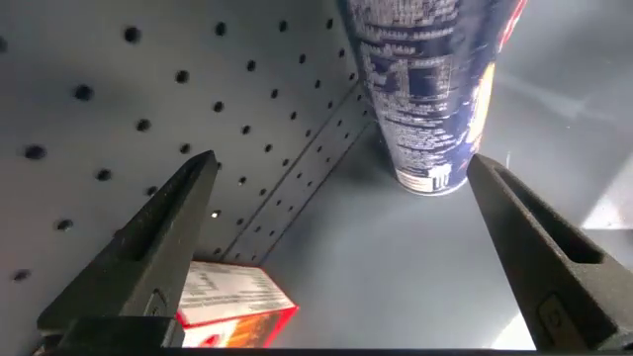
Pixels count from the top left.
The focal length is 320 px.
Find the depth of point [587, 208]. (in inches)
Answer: 8.4 in
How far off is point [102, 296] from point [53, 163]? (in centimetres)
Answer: 6.7 cm
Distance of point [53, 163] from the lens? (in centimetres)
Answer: 10.9 cm
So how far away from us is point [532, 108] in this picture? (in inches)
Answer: 9.5 in
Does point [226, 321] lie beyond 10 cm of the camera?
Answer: yes
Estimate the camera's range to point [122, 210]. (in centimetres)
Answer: 14.0 cm
